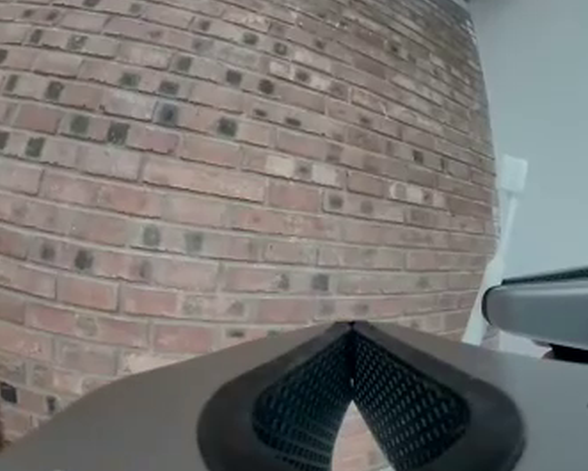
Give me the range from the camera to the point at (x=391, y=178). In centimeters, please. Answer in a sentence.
Seen from the camera, the point at (x=391, y=178) lies at a depth of 64.3 centimeters.
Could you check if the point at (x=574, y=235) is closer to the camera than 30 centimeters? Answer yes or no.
No
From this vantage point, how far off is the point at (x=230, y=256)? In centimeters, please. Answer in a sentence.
The estimated depth of the point at (x=230, y=256) from the camera is 51.7 centimeters.
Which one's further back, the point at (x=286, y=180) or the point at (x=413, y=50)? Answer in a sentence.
Depth comparison of the point at (x=286, y=180) and the point at (x=413, y=50): the farther is the point at (x=413, y=50).
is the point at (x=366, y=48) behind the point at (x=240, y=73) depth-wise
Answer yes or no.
Yes
